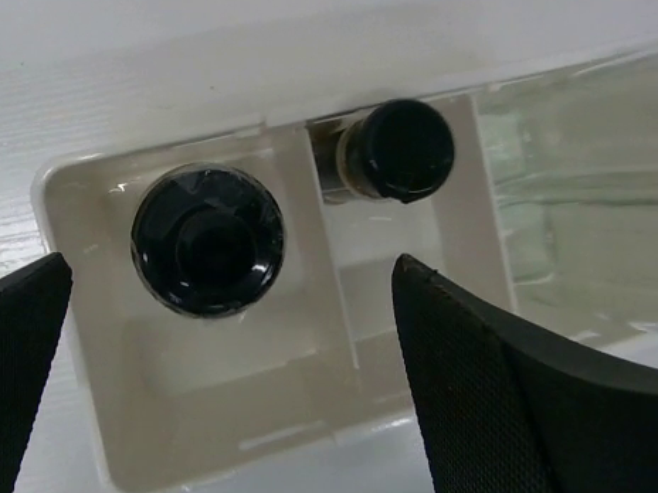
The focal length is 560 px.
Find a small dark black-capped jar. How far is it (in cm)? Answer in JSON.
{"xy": [207, 237], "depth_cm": 17.1}
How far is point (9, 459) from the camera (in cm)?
11.2
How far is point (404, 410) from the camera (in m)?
0.239
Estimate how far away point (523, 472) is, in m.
0.075
